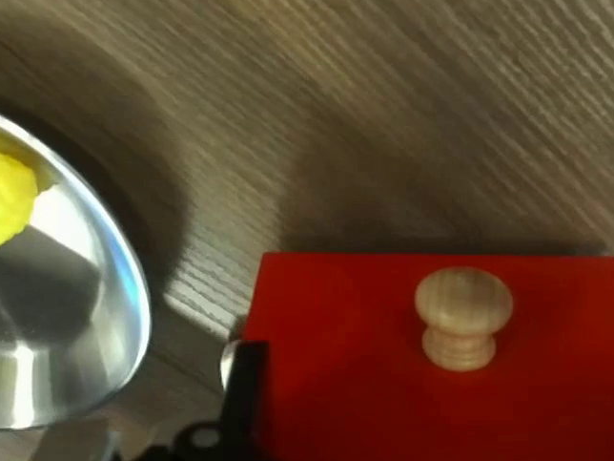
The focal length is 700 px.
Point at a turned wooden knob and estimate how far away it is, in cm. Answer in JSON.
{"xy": [465, 303], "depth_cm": 17.3}
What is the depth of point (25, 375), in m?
0.264
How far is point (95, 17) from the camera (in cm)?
19.4
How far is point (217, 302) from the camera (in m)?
0.250
